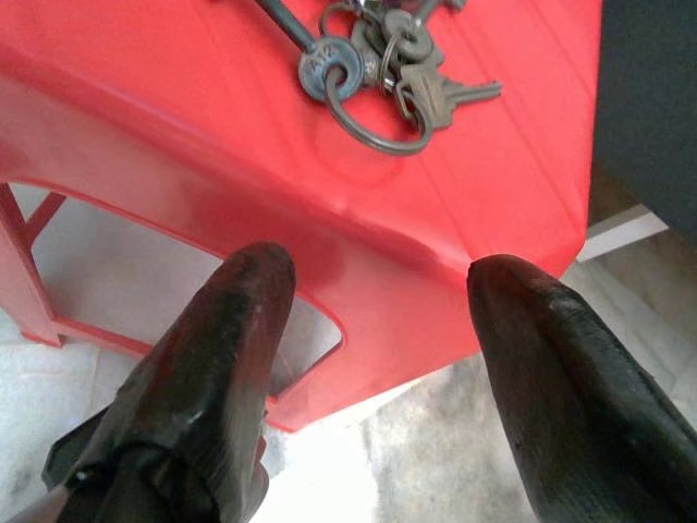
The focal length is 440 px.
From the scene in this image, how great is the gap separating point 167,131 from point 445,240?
0.270 ft

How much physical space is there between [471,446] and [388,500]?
0.433 feet

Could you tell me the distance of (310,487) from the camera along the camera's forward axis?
484mm

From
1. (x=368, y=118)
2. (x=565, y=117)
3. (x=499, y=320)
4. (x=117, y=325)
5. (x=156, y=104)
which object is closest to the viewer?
(x=499, y=320)

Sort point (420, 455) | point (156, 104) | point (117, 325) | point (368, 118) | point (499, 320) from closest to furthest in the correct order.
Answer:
point (499, 320), point (156, 104), point (368, 118), point (117, 325), point (420, 455)

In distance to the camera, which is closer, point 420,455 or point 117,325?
point 117,325

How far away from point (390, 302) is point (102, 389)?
1.337 ft

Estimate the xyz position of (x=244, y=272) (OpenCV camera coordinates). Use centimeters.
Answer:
(-1.9, 0.4, 8.4)

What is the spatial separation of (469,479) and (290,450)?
9.29 inches

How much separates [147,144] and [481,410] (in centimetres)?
58.1

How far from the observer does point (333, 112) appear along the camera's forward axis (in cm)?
11.7

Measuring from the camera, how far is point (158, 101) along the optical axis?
0.108 m

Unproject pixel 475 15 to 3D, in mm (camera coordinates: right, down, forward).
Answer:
(50, -90, 165)

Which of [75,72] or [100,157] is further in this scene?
[100,157]

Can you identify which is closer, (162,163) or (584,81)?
(162,163)

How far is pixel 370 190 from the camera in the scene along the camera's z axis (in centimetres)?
12.5

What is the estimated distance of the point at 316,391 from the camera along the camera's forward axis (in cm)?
30.6

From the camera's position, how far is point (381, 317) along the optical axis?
179 millimetres

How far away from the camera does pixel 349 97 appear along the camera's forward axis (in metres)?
0.124

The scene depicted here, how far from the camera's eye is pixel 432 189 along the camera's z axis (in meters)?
0.133

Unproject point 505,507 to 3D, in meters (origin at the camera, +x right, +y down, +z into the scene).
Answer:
(0.207, 0.325, 0.547)

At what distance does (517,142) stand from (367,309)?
0.274ft

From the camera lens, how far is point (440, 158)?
0.136 metres
